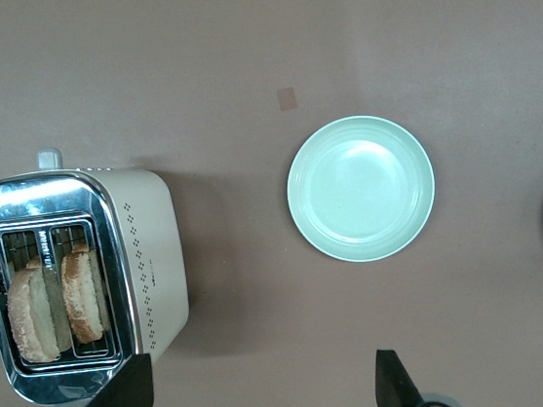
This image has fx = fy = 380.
<question>Is the spot at x=268, y=397 set back farther from the camera than the spot at x=51, y=319? (Y/N)</question>
<answer>Y</answer>
<question>distance the spot at x=443, y=119 and the spot at x=12, y=180
Reply in plain English.</question>
<answer>Around 0.520 metres, point to point.</answer>
<question>Give me the range from the camera to the spot at x=174, y=172. Reply in plain English.</question>
<answer>The spot at x=174, y=172 sits about 0.555 metres away.</answer>
<question>How far is the spot at x=12, y=180 from me, looking through this camera? Reply in plain English.</question>
<answer>The spot at x=12, y=180 sits about 0.388 metres away.</answer>
<question>Looking at this photo, what's the depth of the spot at x=187, y=28? Reply in plain English.</question>
<answer>Somewhere near 0.533 metres.</answer>
<question>What distance is the spot at x=443, y=119 from the camera at? Reply in plain English.</question>
<answer>0.514 metres.</answer>
